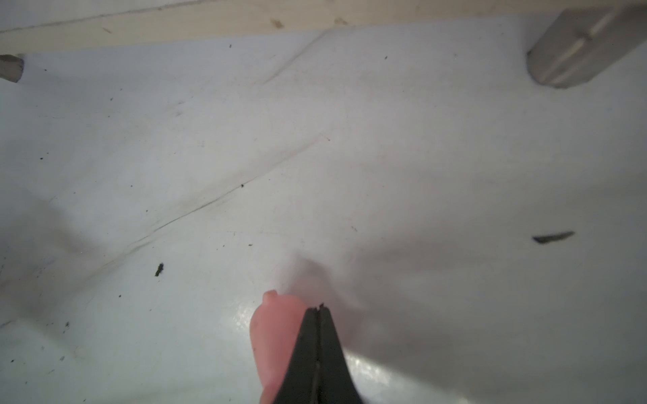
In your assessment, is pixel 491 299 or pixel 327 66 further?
pixel 327 66

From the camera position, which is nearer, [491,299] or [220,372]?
[491,299]

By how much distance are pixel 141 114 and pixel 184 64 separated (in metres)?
0.051

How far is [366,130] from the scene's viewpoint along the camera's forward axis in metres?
0.118

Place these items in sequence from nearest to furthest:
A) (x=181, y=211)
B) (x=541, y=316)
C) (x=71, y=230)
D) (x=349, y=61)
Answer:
(x=541, y=316) → (x=349, y=61) → (x=181, y=211) → (x=71, y=230)

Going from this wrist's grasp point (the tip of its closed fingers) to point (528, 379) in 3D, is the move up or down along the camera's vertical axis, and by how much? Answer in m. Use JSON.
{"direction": "down", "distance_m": 0.020}

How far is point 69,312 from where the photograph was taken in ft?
0.601

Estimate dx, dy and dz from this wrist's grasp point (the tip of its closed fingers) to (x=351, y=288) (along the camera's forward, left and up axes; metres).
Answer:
(0.020, -0.019, 0.004)

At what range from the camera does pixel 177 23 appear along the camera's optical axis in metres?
0.086

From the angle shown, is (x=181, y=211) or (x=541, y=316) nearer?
(x=541, y=316)

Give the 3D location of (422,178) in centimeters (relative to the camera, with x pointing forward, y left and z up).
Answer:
(10.8, -5.1, 0.5)

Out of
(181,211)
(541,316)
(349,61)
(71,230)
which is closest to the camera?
(541,316)

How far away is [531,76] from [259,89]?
0.136m

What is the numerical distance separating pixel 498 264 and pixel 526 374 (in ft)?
0.133

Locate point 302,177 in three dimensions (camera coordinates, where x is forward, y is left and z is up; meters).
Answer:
(0.127, 0.007, 0.007)

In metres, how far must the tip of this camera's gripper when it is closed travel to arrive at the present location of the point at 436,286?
0.058

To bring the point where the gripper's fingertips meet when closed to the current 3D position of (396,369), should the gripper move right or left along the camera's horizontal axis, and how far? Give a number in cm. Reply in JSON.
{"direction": "right", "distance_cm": 3.9}

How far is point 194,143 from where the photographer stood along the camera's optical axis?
0.154 m

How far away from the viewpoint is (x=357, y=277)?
114 millimetres

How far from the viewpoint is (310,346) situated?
7.1cm

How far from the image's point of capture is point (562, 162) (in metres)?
0.092

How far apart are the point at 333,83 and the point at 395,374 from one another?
0.462 feet

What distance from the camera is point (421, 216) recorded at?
0.350 feet

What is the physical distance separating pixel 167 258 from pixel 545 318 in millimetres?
203

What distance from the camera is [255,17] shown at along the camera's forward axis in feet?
0.250

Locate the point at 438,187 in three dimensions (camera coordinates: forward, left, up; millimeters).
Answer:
(105, -58, 1)

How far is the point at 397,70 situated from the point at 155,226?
181 mm
